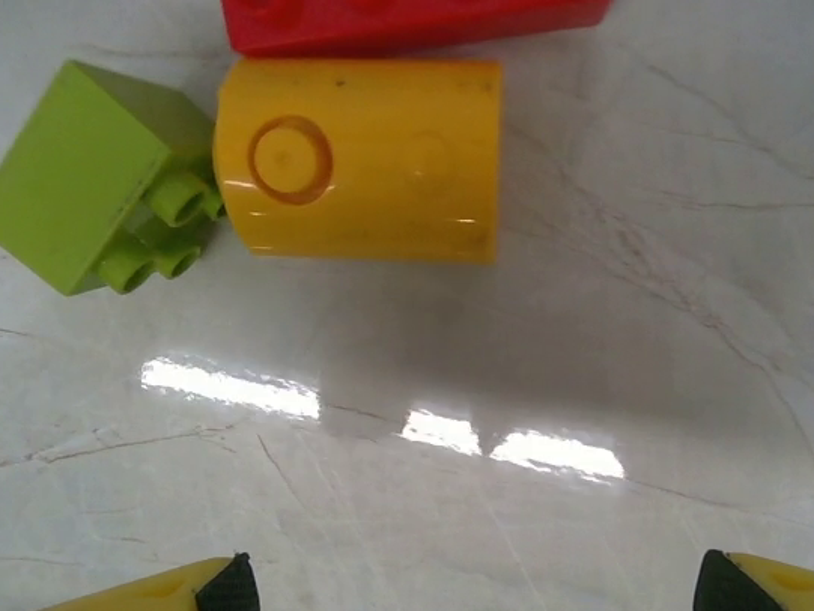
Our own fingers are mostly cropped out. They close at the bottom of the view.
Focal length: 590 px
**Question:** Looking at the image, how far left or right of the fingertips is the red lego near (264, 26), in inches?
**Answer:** left by 1.3in

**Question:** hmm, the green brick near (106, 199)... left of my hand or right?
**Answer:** left

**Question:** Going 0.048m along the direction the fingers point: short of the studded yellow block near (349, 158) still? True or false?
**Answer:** false

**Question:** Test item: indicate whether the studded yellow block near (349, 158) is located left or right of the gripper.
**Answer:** left

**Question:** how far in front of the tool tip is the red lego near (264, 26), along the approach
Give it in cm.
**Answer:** approximately 4.1cm

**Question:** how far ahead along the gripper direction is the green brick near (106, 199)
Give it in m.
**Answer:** approximately 0.026m

